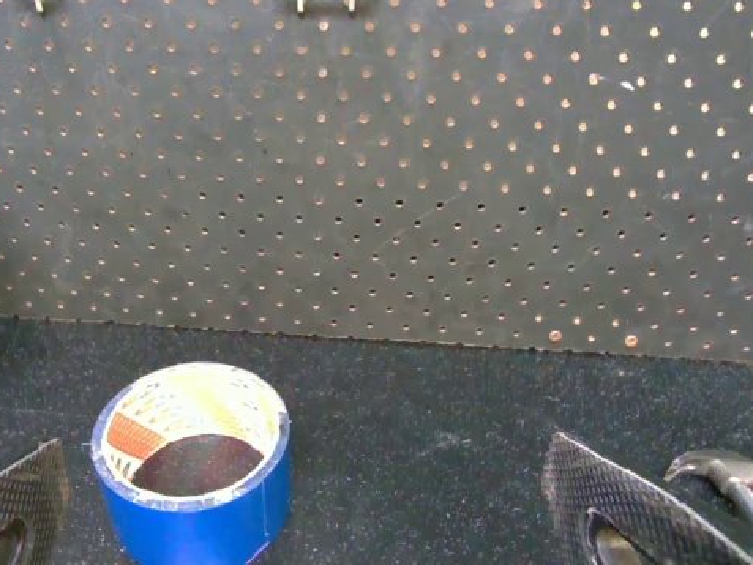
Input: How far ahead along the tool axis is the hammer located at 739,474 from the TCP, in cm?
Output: 11.8
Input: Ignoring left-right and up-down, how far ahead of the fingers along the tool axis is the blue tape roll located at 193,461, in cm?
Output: 13.0
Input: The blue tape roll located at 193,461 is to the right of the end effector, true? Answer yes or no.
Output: No
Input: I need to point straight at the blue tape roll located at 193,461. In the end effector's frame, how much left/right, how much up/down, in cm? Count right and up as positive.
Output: [-6.5, -14.6]
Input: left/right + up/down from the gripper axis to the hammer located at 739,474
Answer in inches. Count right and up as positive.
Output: [+8.7, -5.4]
